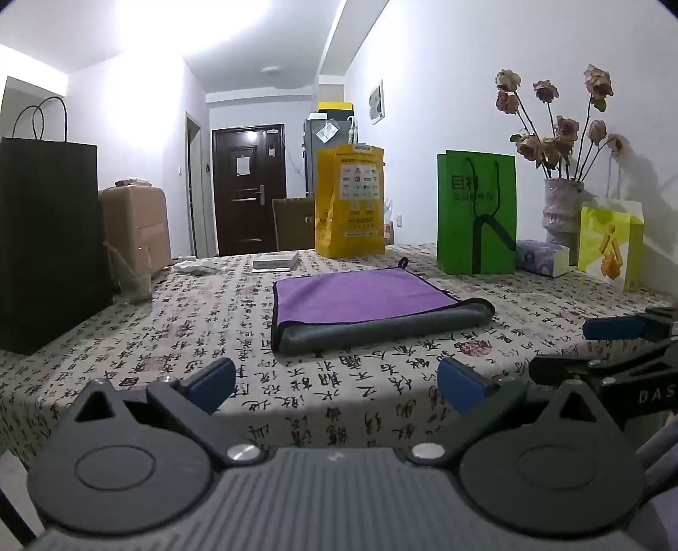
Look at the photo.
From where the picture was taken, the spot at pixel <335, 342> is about 35 centimeters away.
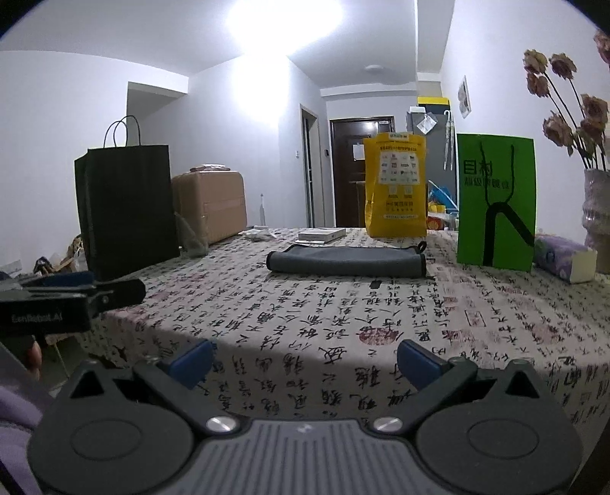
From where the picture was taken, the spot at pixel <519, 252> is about 45 centimeters away.
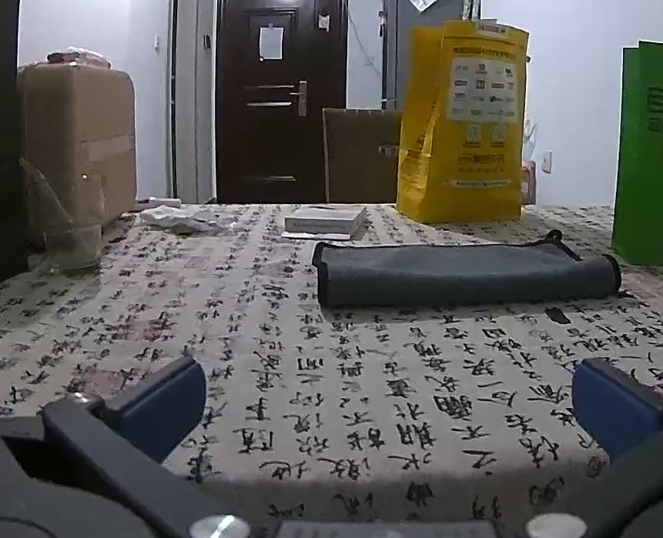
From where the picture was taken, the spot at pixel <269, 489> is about 27 centimeters away.
